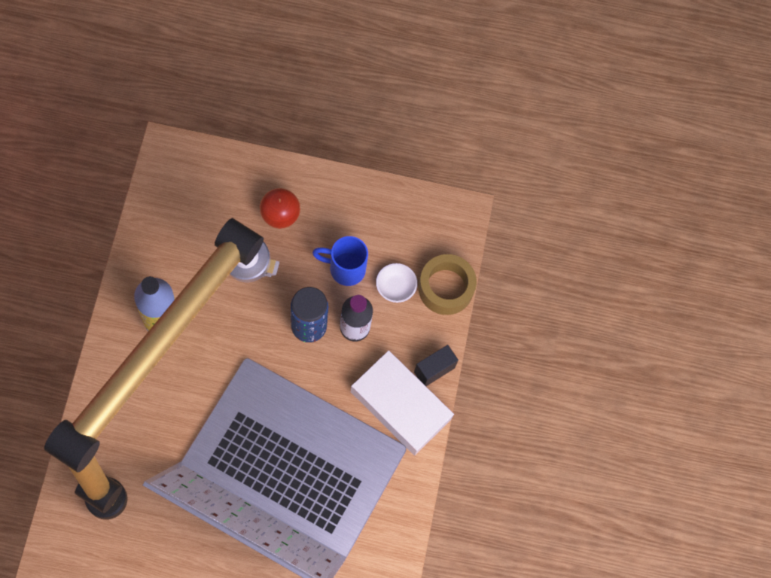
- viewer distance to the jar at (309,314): 7.6 feet.
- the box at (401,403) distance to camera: 7.8 feet.
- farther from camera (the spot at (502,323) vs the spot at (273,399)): The spot at (502,323).
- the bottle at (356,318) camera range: 7.7 feet.
